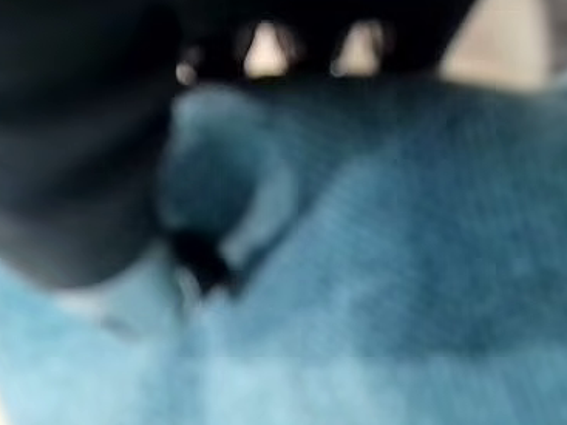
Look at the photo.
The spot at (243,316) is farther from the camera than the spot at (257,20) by 4.1 centimetres.
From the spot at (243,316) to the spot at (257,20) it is 7.5 centimetres.
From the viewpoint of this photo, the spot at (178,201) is 13.7 centimetres away.
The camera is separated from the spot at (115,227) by 8.6 centimetres.
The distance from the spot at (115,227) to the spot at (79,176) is 1.4 centimetres.
